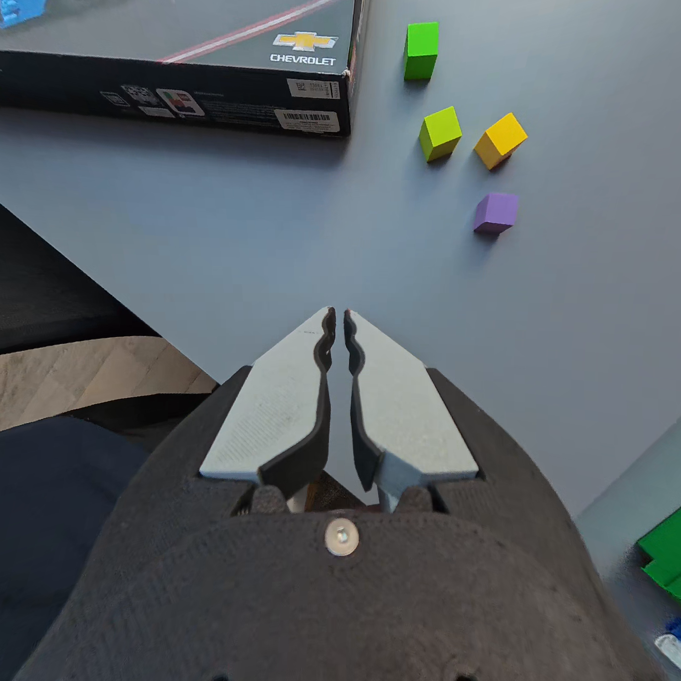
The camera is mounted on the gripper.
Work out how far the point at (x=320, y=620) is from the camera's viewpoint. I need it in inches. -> The point at (x=320, y=620) appears at a camera distance of 1.6 inches.
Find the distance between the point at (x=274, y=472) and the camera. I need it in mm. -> The distance between the lens and the point at (x=274, y=472) is 65 millimetres.
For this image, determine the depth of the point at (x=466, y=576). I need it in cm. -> The camera is separated from the point at (x=466, y=576) by 4.5 centimetres.
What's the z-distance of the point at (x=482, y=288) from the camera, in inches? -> The z-distance from the camera to the point at (x=482, y=288) is 10.8 inches.
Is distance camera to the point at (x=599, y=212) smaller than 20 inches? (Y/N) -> Y
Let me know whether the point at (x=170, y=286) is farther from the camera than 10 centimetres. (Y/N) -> Y
